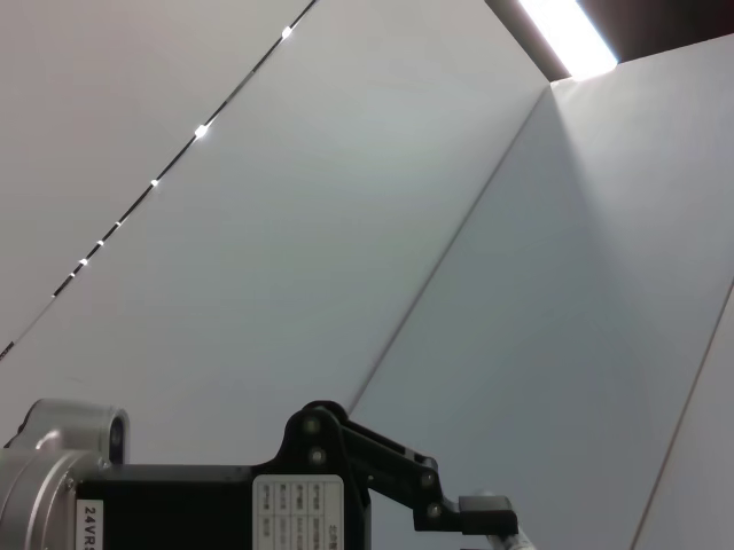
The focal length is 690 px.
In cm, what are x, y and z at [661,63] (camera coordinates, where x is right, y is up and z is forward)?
(38.5, 28.8, 94.4)

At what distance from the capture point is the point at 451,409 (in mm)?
766

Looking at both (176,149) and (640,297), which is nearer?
(640,297)

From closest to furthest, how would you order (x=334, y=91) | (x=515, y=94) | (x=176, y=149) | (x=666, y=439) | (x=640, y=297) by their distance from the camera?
(x=666, y=439)
(x=640, y=297)
(x=176, y=149)
(x=334, y=91)
(x=515, y=94)

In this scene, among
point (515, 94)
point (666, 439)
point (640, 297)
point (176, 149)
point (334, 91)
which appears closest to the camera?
point (666, 439)

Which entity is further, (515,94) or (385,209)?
(515,94)

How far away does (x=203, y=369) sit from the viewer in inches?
31.22

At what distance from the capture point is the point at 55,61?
2.453 feet

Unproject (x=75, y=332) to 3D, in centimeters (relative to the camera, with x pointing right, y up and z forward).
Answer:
(-31.1, -5.8, 72.8)

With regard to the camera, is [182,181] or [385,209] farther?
[385,209]

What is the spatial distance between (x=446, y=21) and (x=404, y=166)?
24.5 centimetres

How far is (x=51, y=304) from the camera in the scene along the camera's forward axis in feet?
2.358

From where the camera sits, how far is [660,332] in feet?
2.132

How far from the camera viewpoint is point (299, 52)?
0.909 metres

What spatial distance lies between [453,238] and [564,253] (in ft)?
0.717

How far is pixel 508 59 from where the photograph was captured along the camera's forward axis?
110.1 cm

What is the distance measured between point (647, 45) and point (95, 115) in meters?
2.544

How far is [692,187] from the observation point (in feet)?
2.448

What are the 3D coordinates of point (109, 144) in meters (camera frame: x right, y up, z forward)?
(-0.291, 0.145, 0.769)

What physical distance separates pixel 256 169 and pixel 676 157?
493 mm

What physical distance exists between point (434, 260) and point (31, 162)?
1.700ft

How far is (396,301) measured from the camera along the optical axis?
943mm

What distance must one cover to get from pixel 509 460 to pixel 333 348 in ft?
0.972
